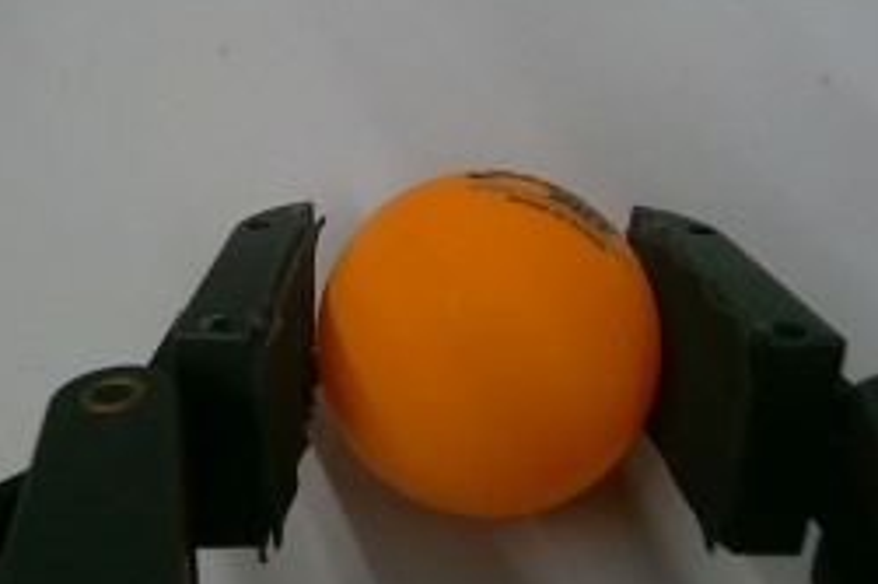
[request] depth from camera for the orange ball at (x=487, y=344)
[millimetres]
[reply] Estimated at 68 millimetres.
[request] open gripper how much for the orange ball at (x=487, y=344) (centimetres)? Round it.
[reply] Around 3 centimetres across.
